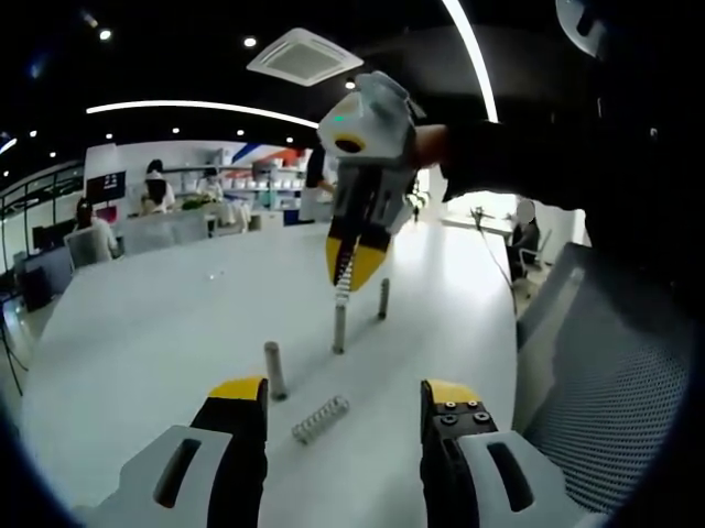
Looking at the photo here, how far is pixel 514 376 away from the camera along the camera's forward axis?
19.8 centimetres

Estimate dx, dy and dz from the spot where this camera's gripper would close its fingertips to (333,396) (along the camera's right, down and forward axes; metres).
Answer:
(-0.019, 0.054, 0.075)

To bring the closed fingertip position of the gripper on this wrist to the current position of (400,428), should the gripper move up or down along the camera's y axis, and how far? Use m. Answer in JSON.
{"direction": "down", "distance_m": 0.068}

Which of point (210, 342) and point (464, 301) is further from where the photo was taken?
point (464, 301)

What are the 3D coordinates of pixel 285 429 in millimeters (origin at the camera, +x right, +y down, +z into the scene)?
(-51, 124, 149)

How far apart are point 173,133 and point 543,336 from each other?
532.3 centimetres

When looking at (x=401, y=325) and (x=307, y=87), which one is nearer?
(x=401, y=325)

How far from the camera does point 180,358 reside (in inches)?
8.10

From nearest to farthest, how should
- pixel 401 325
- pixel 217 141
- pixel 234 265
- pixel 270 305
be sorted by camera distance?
pixel 401 325
pixel 270 305
pixel 234 265
pixel 217 141

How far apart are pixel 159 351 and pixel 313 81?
10.672ft

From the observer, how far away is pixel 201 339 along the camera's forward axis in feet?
0.81

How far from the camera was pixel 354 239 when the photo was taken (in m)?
0.24

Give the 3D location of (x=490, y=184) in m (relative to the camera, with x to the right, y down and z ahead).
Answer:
(0.174, -0.109, 0.235)

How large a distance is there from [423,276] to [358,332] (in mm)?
296

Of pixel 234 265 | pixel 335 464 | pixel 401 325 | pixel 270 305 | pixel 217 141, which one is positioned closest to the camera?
pixel 335 464

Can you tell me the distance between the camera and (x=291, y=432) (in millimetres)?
146

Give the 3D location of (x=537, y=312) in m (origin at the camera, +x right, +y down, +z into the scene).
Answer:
(0.302, 0.066, 0.282)

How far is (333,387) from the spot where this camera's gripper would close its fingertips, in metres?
0.10

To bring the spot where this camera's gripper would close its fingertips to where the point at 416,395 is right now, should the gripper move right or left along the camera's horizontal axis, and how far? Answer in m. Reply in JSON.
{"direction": "right", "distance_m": 0.060}

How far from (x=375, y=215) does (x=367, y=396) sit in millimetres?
168

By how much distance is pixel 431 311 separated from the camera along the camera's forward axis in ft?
1.18

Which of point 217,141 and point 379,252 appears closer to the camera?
point 379,252

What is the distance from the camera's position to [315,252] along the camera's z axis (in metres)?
0.74

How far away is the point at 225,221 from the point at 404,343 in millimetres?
2823

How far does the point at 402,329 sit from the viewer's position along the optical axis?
310 millimetres

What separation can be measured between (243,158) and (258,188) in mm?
968

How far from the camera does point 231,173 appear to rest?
4.09 metres
